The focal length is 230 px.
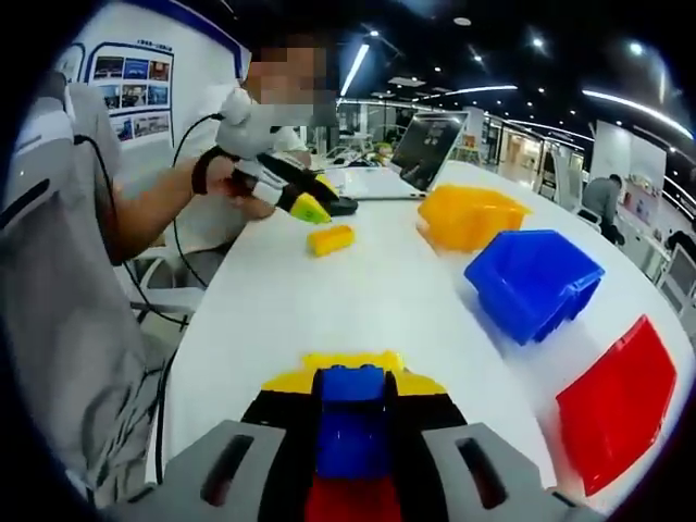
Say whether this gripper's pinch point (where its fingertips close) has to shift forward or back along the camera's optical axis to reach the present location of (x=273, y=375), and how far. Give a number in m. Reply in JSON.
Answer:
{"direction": "forward", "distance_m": 0.037}

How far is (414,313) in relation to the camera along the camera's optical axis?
0.228 metres

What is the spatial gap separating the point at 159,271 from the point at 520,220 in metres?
0.830

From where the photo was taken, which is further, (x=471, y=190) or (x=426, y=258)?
(x=471, y=190)

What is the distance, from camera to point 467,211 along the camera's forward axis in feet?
0.966

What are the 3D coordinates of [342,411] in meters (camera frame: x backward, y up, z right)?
(-0.092, -0.071, -0.005)

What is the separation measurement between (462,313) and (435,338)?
51 mm

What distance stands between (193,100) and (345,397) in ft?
1.978

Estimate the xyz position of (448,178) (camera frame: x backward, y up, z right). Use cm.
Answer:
(-79.0, 32.2, 36.9)

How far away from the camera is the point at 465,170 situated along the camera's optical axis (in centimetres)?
105.5

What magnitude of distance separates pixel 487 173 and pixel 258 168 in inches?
49.56

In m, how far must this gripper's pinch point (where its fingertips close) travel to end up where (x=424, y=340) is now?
0.091

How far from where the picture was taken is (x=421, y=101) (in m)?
4.831

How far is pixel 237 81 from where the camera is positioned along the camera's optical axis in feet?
1.255

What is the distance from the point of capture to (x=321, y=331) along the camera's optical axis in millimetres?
208

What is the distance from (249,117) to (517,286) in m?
0.392

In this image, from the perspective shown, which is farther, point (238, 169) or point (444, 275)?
point (444, 275)

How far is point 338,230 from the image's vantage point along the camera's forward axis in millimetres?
329

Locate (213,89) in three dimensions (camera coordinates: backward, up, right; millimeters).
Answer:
(-341, 398, -320)

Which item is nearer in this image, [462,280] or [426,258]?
[462,280]

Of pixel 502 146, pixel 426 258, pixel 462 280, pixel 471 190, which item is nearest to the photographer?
pixel 462 280

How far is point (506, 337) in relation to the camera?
191 mm

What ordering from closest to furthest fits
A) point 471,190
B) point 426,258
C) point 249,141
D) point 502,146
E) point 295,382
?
1. point 295,382
2. point 249,141
3. point 426,258
4. point 471,190
5. point 502,146

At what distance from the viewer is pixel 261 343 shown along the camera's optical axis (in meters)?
0.192

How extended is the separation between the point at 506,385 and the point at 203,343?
0.286 meters

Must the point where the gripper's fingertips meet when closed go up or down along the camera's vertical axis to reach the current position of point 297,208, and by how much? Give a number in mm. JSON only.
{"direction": "up", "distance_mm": 119}

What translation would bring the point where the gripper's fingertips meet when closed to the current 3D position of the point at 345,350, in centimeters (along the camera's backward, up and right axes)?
(-6.2, -2.2, -1.8)
